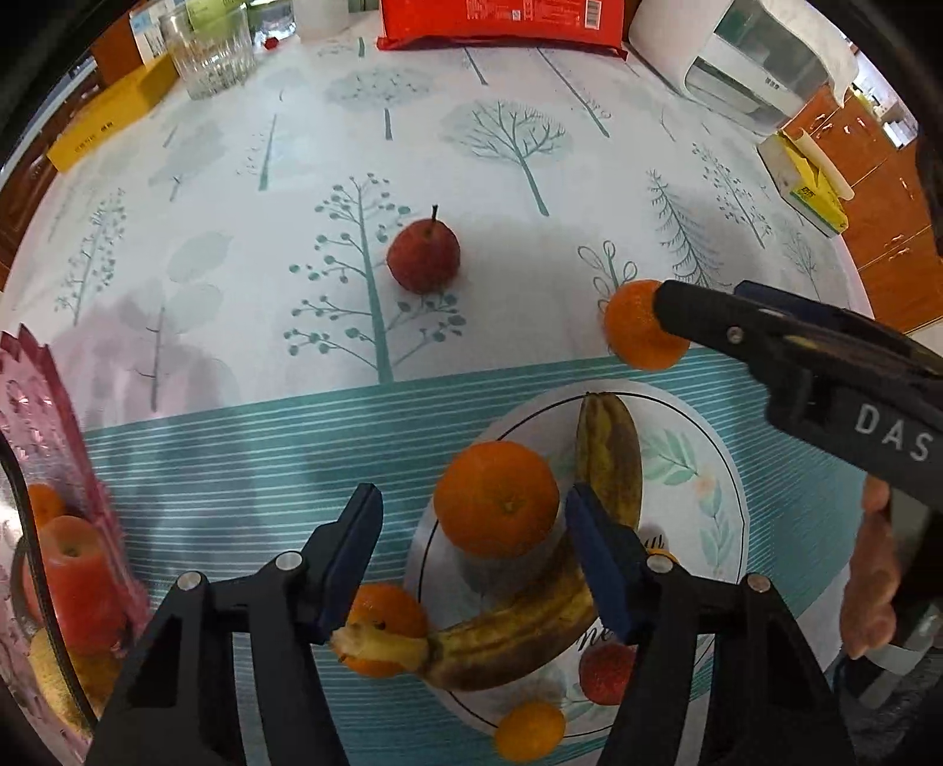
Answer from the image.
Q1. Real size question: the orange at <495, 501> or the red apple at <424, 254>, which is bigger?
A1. orange

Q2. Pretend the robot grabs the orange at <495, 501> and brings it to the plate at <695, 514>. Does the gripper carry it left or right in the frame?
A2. right

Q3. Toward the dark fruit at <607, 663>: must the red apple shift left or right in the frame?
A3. right

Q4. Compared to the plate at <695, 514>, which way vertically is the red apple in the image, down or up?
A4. up

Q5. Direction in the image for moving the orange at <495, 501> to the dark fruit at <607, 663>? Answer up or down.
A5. down

